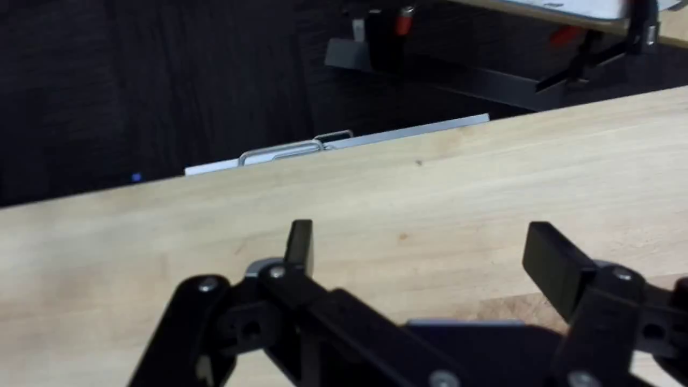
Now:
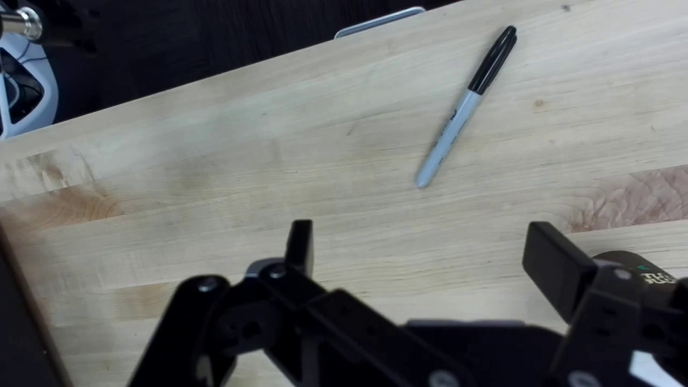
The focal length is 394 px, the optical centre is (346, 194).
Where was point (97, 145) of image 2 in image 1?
out of view
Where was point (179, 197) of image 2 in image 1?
[53, 308]
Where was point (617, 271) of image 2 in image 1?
on the gripper
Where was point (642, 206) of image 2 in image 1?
hidden
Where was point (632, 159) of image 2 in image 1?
[480, 289]
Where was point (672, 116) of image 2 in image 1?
[506, 254]
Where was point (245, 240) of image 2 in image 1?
[122, 357]
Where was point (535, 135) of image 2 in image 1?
[401, 264]
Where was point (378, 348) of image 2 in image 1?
on the gripper
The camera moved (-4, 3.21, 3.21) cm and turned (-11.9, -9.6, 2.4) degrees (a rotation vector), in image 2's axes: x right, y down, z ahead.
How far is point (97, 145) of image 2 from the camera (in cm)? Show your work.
Match in image 1: out of view, so can't triangulate
Depth by eye ~ 41.9 cm
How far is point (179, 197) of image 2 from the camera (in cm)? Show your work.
Match in image 1: (53, 308)
Lens distortion: small
Corrected for the turn = (53, 308) rotated by (11.9, 9.6, -2.4) degrees = (156, 226)
Parallax in y = 226 - 197 = 29 px
Pixels from centre = 226 - 194 = 32 px
Depth = (focal length * move down - pixels from centre * move ahead) / parallax = (394 * 3.21 - 32 * 3.21) / 29 = (1264.74 - 102.72) / 29 = 1162.02 / 29 = 40.1 cm
